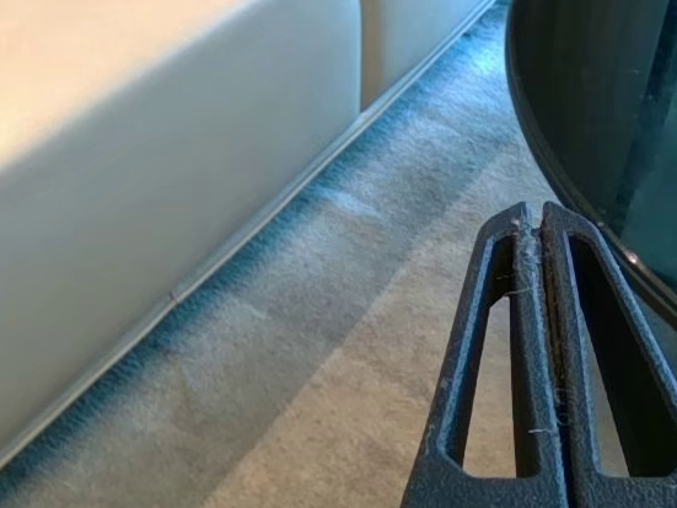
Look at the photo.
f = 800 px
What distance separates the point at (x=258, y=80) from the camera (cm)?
88.6 centimetres.

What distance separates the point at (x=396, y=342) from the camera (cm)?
102.2 centimetres.

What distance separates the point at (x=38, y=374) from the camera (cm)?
77.6 centimetres.

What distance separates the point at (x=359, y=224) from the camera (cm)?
116.7 centimetres.

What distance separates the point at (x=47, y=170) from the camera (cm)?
67.8 centimetres.

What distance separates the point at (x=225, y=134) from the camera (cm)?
87.2 centimetres.

